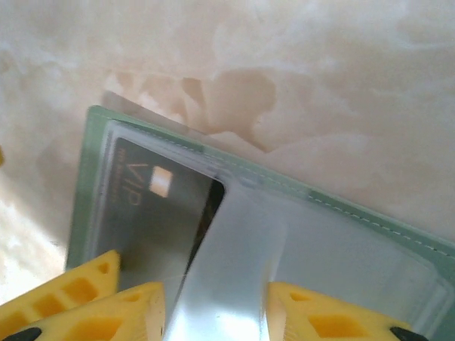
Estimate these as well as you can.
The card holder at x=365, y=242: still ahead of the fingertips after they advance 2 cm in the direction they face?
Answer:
No.
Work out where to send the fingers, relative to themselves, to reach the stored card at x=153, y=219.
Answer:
2.5 cm left, 0.6 cm up, 3.6 cm forward.
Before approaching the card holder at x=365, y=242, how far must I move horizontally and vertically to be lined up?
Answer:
4.9 cm right, 1.4 cm up.
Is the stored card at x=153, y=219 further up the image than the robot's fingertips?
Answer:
Yes.
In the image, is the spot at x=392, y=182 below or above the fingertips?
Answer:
Above.
